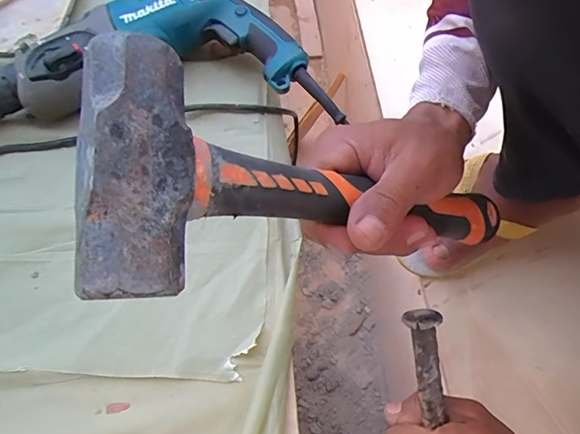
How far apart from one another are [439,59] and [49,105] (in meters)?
0.425

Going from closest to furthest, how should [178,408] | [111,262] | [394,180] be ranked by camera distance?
[111,262] < [394,180] < [178,408]

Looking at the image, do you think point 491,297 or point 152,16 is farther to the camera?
point 152,16

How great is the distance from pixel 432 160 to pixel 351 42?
576 mm

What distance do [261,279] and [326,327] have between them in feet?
0.912

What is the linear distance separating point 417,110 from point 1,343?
0.402 meters

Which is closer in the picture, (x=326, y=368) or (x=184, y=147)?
(x=184, y=147)

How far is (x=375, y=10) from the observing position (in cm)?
63.3

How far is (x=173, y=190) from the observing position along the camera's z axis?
162 mm

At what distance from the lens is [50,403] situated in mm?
372

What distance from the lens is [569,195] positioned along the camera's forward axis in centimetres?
40.2

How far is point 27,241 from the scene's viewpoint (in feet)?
1.423

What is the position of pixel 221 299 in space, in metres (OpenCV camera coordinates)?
(-0.064, 0.078, 0.409)

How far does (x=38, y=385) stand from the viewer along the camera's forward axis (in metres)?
0.376

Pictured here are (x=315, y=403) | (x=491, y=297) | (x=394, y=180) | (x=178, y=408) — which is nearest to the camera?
(x=394, y=180)

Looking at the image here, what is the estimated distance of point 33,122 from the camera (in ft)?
1.635

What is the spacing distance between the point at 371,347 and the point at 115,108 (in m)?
0.573

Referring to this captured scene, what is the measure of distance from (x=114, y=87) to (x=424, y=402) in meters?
0.239

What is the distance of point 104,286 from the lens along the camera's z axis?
14.6 cm

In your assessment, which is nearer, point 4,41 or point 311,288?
point 4,41

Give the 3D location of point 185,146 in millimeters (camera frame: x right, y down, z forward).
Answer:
(-41, -28, 168)

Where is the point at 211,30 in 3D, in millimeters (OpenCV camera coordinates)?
(-95, -227, 523)

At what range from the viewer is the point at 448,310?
0.427 meters
